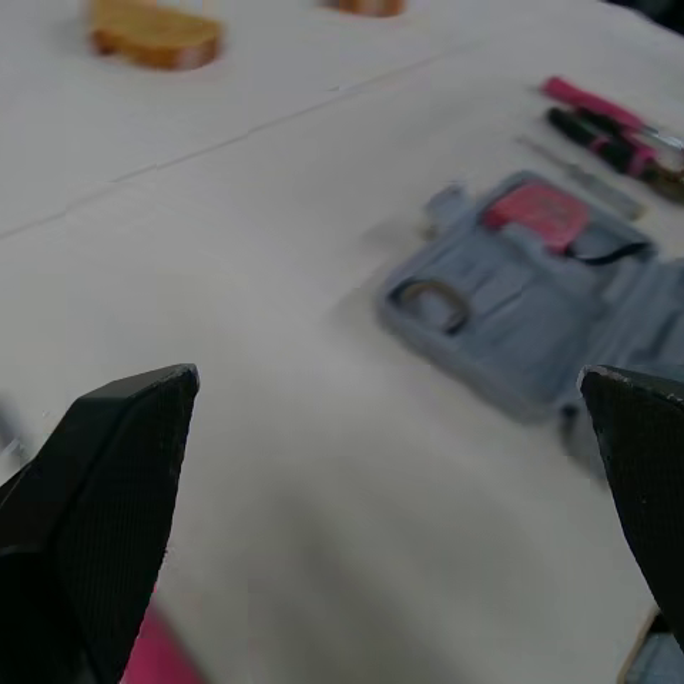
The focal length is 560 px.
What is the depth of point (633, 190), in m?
0.46
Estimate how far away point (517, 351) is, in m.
0.32
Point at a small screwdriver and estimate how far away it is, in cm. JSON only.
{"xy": [619, 200], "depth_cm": 44.3}
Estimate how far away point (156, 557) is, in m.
0.08
